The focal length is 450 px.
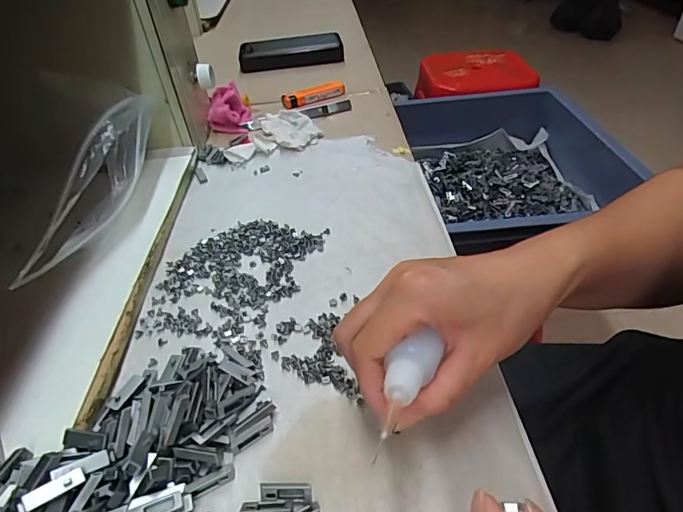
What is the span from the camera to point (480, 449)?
0.744 ft

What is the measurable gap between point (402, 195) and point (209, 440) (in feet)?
0.834

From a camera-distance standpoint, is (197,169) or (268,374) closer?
(268,374)

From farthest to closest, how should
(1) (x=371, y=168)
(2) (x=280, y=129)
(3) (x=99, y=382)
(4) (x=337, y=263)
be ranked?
(2) (x=280, y=129) > (1) (x=371, y=168) > (4) (x=337, y=263) > (3) (x=99, y=382)

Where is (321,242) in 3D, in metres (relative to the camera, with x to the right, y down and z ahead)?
(-0.016, -0.010, 0.357)

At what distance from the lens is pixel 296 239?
0.360 metres

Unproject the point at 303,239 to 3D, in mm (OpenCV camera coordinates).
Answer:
(-30, -13, 357)

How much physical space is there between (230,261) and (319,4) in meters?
0.888

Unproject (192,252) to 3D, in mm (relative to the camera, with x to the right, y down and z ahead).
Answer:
(-116, -3, 354)

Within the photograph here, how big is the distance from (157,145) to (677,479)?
47.5 centimetres

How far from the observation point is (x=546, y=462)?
1.079 ft

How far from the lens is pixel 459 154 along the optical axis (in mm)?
873

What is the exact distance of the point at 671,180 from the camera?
0.310 m

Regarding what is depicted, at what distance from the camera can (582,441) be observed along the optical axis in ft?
1.044

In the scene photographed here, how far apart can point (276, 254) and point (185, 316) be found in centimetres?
8.1

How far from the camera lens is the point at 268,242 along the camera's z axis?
0.358 meters

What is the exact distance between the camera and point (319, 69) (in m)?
0.674

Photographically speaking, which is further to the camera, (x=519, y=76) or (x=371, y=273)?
(x=519, y=76)

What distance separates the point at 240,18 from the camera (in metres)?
0.900

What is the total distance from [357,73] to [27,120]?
44.0 centimetres

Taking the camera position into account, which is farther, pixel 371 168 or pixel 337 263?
pixel 371 168

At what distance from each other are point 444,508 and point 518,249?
133 millimetres

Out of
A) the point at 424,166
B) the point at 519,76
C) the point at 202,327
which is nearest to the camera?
the point at 202,327
